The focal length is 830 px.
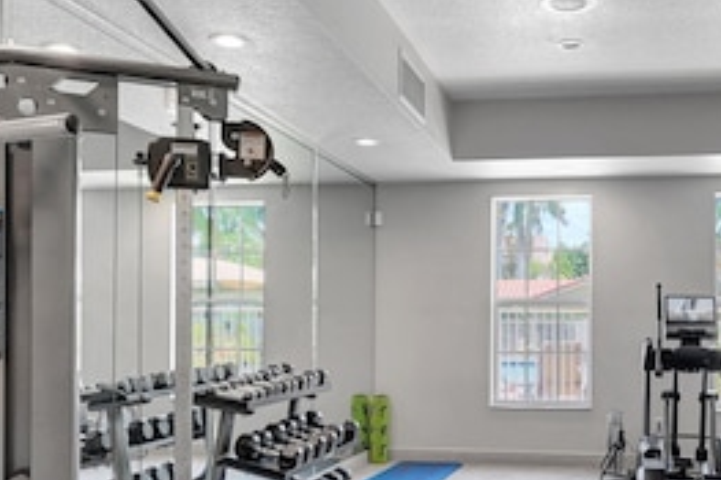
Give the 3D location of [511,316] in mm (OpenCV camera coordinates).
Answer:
(1375, 701, 7355)

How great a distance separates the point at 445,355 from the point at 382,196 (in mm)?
1556

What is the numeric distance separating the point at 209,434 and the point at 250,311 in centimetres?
236

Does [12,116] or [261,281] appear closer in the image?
[12,116]

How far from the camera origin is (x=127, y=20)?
3.94m

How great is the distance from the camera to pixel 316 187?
6.80m

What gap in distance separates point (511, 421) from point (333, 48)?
13.8ft

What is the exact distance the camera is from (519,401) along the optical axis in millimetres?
7214

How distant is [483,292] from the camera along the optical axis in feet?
24.1

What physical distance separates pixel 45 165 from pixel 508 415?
5487 millimetres

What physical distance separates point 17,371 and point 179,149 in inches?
29.3

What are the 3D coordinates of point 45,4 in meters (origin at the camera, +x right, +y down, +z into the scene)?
(-1.19, -0.89, 3.64)

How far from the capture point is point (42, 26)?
385 cm

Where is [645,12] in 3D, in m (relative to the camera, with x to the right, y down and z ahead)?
(1.63, -1.27, 4.69)

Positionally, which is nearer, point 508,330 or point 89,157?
point 89,157

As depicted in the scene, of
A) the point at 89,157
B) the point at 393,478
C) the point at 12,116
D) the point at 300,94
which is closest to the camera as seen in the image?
the point at 12,116

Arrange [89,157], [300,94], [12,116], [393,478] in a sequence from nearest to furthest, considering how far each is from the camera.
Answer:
[12,116]
[89,157]
[300,94]
[393,478]

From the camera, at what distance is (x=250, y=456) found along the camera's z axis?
4.07 metres

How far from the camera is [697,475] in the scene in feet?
17.6

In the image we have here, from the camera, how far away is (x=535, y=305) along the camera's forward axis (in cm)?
728

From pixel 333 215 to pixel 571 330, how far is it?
2343mm

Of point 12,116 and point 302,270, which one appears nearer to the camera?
point 12,116

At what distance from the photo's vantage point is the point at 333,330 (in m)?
7.57
